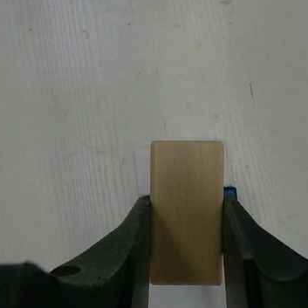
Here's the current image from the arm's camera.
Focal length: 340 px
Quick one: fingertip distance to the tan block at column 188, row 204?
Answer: 1.4 cm.
